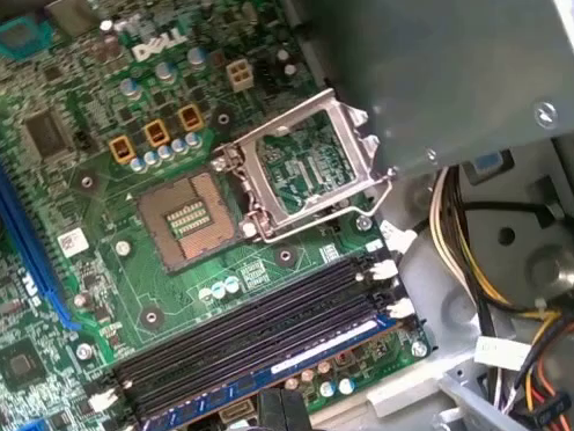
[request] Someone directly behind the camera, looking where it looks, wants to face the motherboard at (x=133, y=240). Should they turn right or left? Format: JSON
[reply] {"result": "left"}
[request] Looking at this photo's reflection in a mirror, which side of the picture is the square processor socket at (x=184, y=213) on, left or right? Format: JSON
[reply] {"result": "right"}
